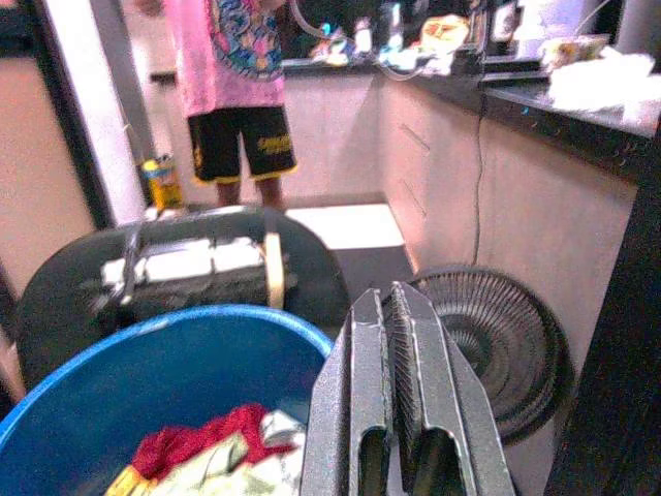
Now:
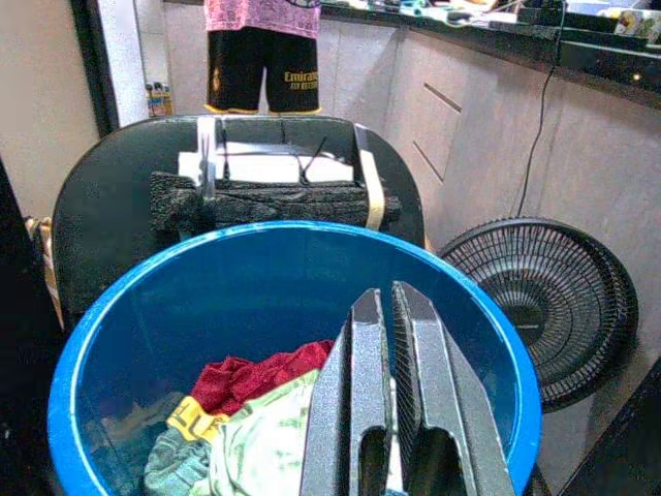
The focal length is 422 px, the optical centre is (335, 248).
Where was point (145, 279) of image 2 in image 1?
[61, 382]
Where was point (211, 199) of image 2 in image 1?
[130, 300]
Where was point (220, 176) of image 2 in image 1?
[139, 277]
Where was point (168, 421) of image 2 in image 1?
[109, 490]
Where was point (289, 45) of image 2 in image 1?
[259, 115]
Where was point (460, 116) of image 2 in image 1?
[429, 154]
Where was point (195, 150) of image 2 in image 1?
[122, 257]
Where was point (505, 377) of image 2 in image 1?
hidden
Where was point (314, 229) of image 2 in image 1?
[217, 315]
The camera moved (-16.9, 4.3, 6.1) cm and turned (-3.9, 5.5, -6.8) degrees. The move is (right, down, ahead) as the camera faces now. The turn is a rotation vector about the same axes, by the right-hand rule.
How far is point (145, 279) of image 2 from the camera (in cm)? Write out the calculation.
Match in image 1: (61, 382)
Lens distortion: small
Without the rotation = (61, 382) rotated by (3.9, -5.5, 6.8) degrees = (-9, 322)
Shift in x = -9 - 145 = -154 px
Pixels from centre = -9 - 335 = -344 px
Depth = (focal length × move right - pixels from centre × move ahead) / shift = (422 × (-16.9) - (-344) × 6.1) / (-154) = (-7131.8 - (-2098.4)) / (-154) = -5033.4 / (-154) = 32.7 cm
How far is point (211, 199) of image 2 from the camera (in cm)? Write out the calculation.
Match in image 1: (130, 300)
Lens distortion: small
Without the rotation = (130, 300) rotated by (3.9, -5.5, 6.8) degrees = (75, 245)
Shift in x = 75 - 211 = -136 px
Pixels from centre = 75 - 335 = -260 px
Depth = (focal length × move right - pixels from centre × move ahead) / shift = (422 × (-16.9) - (-260) × 6.1) / (-136) = (-7131.8 - (-1586)) / (-136) = -5545.8 / (-136) = 40.8 cm
